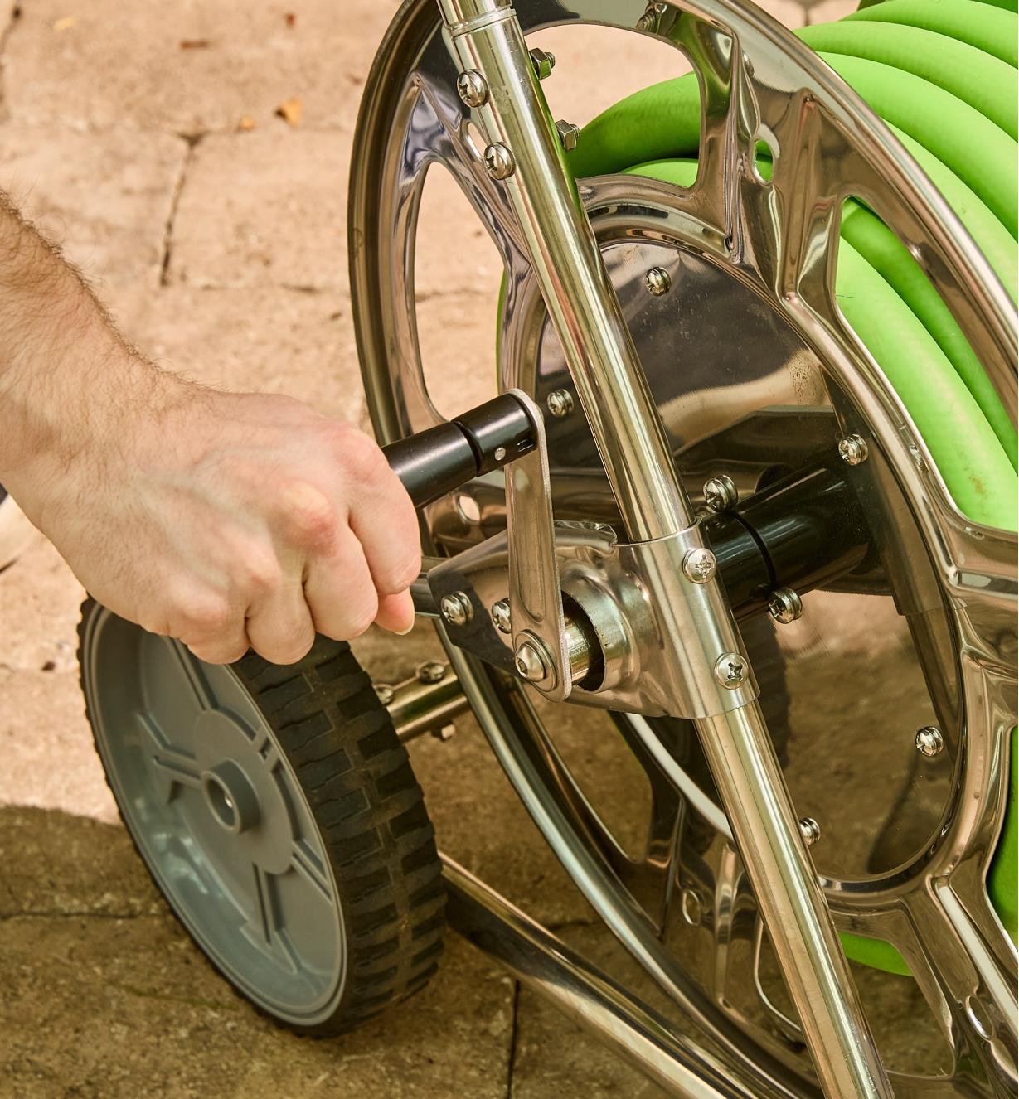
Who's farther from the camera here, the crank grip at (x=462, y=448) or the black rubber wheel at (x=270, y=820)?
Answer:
The black rubber wheel
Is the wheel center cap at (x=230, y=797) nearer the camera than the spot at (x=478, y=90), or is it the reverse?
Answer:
The spot at (x=478, y=90)
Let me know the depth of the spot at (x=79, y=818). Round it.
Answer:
About 101 cm
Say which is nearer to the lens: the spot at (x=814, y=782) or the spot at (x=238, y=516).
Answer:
The spot at (x=238, y=516)
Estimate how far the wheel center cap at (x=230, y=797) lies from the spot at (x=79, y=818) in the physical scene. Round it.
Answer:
About 18 cm
